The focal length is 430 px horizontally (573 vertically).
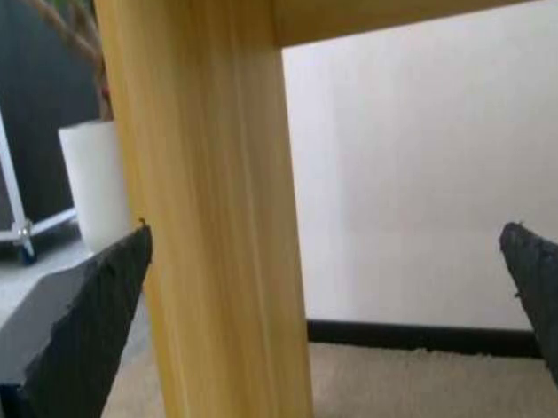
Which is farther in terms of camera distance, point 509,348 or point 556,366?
point 509,348

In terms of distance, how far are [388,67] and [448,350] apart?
0.506m

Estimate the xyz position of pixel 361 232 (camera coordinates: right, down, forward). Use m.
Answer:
(0.198, 0.042, 1.014)

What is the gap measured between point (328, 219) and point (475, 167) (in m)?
0.342

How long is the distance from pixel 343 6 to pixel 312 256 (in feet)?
1.693

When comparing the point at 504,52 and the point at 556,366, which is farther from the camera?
the point at 504,52

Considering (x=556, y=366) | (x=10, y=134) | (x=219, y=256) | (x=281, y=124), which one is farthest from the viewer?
(x=10, y=134)

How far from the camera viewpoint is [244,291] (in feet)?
1.937

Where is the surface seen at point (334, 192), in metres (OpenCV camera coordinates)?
(0.133, -0.029, 1.025)

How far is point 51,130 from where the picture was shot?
2174 mm

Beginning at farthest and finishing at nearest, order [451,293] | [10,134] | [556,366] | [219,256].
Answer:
[10,134] > [451,293] > [219,256] > [556,366]

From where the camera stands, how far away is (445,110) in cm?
89.6

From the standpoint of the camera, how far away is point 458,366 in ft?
3.021

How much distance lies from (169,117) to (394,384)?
0.688 metres

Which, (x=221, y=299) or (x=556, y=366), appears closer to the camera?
(x=556, y=366)

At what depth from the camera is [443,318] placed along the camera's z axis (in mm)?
971

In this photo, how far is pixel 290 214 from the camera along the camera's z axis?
754 mm

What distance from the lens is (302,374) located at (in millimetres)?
795

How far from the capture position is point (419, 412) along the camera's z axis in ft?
2.702

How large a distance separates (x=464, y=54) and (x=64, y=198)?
201.4cm

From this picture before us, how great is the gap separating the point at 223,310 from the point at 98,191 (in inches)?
44.51

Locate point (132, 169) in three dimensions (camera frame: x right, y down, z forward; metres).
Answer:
(-0.139, -0.027, 0.415)

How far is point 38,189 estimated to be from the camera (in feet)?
6.885
